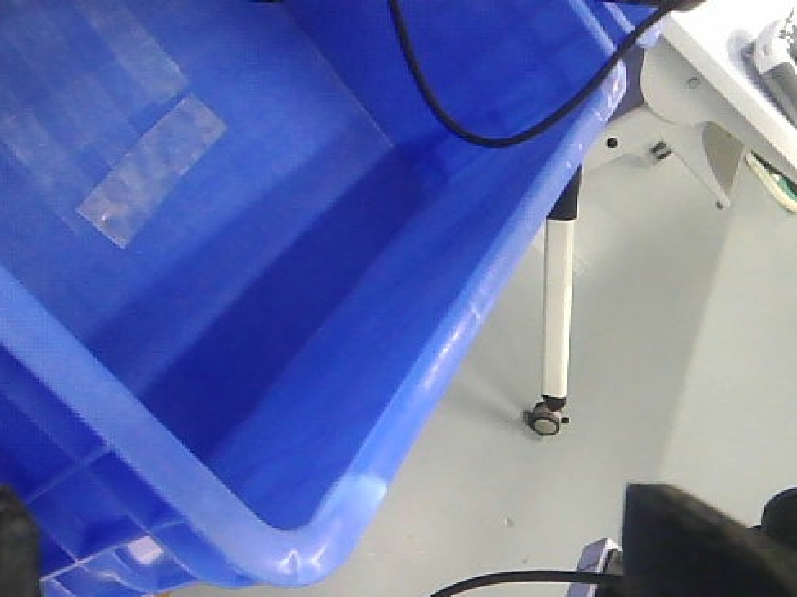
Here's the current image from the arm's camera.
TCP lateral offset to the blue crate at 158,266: Left by 86 mm
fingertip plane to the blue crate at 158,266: 332 mm
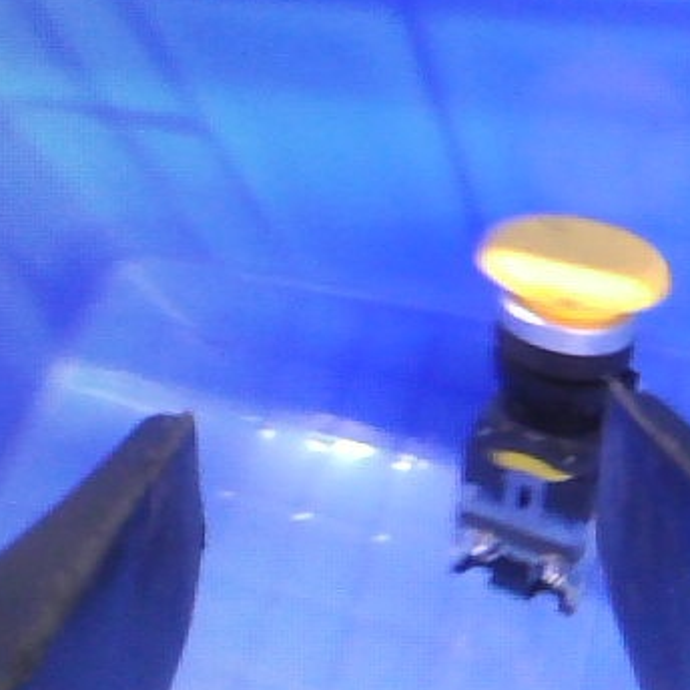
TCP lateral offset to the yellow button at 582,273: Right by 39 mm
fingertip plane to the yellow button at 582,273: 83 mm
